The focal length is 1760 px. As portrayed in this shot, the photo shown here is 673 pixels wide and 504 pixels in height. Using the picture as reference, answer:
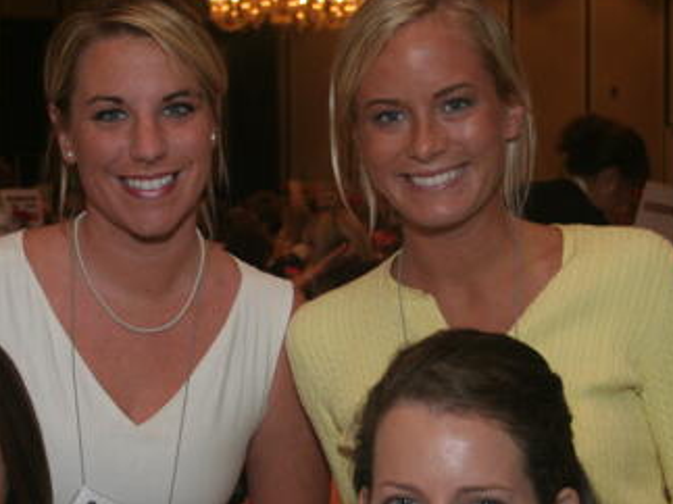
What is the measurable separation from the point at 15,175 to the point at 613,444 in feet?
56.4

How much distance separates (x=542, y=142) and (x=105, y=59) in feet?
61.6

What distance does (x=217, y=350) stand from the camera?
92.4 inches

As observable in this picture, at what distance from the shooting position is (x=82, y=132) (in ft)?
7.35

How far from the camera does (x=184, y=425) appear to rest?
2319mm

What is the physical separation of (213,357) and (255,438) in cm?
14

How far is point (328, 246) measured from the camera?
800cm

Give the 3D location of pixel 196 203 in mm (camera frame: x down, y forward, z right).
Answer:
(-63, 2280, -181)

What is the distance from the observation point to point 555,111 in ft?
64.5

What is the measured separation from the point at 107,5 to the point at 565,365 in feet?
2.40

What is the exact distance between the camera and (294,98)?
20.8 m

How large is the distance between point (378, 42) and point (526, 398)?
54cm

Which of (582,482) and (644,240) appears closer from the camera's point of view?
(582,482)

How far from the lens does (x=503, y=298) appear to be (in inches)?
81.8

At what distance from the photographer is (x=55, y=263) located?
2.36 metres

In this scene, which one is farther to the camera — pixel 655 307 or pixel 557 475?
pixel 655 307

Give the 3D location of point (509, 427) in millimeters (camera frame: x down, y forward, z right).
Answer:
(162, 1618, 159)

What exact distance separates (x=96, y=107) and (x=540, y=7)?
17834 millimetres

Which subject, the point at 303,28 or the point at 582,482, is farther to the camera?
the point at 303,28

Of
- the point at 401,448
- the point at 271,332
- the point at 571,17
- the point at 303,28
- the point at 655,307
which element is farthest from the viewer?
the point at 571,17

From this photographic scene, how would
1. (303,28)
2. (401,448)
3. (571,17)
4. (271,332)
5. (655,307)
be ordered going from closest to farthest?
1. (401,448)
2. (655,307)
3. (271,332)
4. (303,28)
5. (571,17)

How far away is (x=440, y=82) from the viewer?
6.57ft

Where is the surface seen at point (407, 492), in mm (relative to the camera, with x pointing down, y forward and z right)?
(224, 1628, 66)
